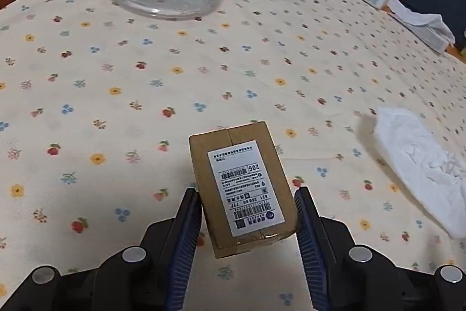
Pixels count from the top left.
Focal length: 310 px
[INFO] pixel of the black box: No black box in this image
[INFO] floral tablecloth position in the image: (43, 118)
